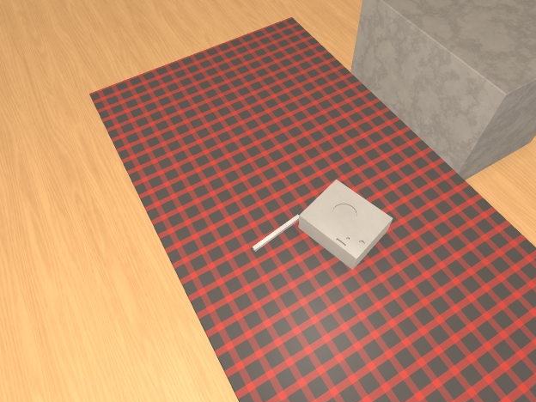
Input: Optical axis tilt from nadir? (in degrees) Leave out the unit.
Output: 33
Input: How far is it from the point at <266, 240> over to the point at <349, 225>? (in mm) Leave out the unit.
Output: 167
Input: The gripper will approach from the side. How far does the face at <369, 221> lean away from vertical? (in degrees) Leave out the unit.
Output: 90
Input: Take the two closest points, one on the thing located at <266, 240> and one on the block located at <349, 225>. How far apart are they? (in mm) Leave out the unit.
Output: 11
